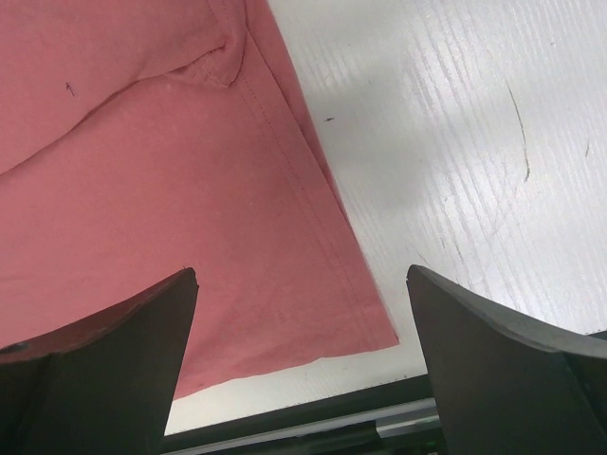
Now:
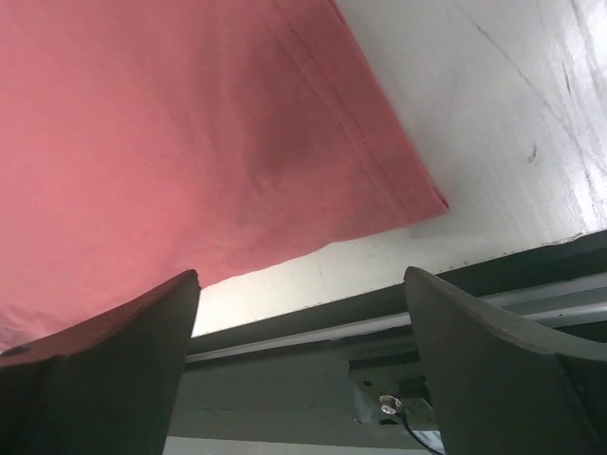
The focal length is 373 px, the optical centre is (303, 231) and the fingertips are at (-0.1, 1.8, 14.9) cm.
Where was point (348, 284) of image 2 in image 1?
[324, 389]
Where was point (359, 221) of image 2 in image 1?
[341, 344]
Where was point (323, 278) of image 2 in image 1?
[307, 384]
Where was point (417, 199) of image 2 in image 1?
[381, 332]
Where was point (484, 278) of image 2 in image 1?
[414, 388]
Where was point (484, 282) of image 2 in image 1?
[414, 390]
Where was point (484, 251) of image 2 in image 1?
[417, 369]
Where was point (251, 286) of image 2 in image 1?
[249, 388]
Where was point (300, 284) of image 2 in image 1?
[289, 388]
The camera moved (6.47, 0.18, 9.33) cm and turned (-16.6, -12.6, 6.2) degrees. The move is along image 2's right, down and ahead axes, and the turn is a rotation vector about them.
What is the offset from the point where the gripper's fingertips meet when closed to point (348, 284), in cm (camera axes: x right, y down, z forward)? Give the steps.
Same point in image 1: (324, 389)
Lens distortion: small
Corrected for the turn = (324, 389) rotated by (16.6, 12.6, -6.2) degrees = (415, 269)
Shift in x = 415 - 348 = 67 px
Pixels from centre = 415 - 303 = 112 px
Depth = (focal length * move right - pixels from centre * move ahead) / shift = (373 * 6.47 - 112 * 9.33) / 67 = (2413.31 - 1044.96) / 67 = 1368.35 / 67 = 20.4 cm
Right of the camera = (x - centre x) * depth / focal length = (348 - 303) * 20.4 / 373 = 2.5 cm
Down from the camera = (y - centre y) * depth / focal length = (284 - 231) * 20.4 / 373 = 2.9 cm
Offset = (right, down, depth) - fingertips = (2.5, 2.9, 20.4) - (-0.1, 1.8, 14.9) = (2.6, 1.1, 5.5) cm
Between the fingers? no
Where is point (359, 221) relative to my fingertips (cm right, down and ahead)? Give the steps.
Same point in image 1: (341, 344)
Lens distortion: small
Corrected for the turn = (341, 344) rotated by (16.6, 12.6, -6.2) degrees = (431, 226)
Shift in x = 431 - 359 = 72 px
Pixels from centre = 431 - 303 = 128 px
Depth = (focal length * move right - pixels from centre * move ahead) / shift = (373 * 6.47 - 128 * 9.33) / 72 = (2413.31 - 1194.24) / 72 = 1219.07 / 72 = 16.9 cm
Right of the camera = (x - centre x) * depth / focal length = (359 - 303) * 16.9 / 373 = 2.5 cm
Down from the camera = (y - centre y) * depth / focal length = (221 - 231) * 16.9 / 373 = -0.5 cm
Offset = (right, down, depth) - fingertips = (2.5, -0.5, 16.9) - (-0.1, 1.8, 14.9) = (2.6, -2.3, 2.0) cm
Between the fingers? no
